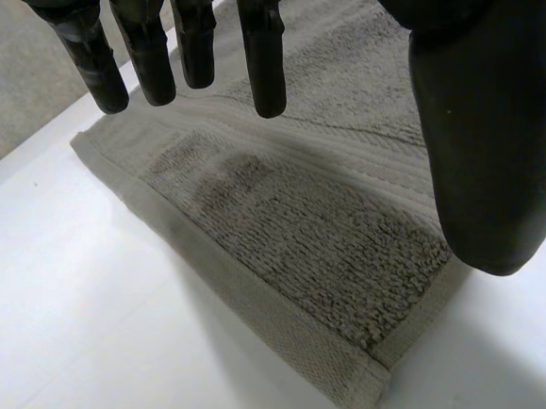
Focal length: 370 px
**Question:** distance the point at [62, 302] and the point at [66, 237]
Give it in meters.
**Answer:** I get 0.071 meters.

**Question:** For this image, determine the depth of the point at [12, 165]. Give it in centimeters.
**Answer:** Looks like 53.0 centimeters.

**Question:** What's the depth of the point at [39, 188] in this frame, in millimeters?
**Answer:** Close to 378 millimeters.

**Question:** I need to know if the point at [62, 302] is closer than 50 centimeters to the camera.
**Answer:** Yes

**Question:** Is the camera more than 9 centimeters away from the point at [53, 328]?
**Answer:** Yes

